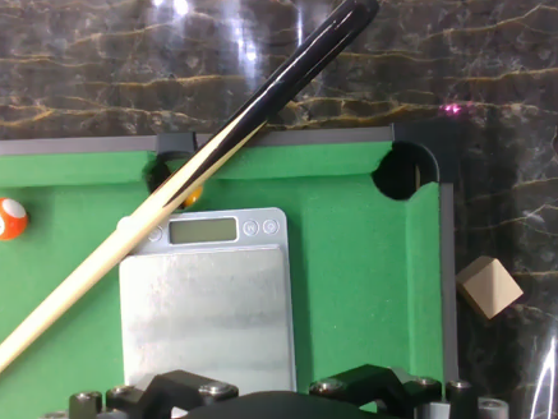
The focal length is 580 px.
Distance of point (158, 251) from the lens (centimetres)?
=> 36
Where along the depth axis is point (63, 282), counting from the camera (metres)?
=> 0.35
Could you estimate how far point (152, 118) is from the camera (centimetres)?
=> 42
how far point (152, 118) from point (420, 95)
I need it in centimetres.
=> 20
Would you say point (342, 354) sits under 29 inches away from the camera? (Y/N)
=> Y
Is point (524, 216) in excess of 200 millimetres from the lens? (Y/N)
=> Y
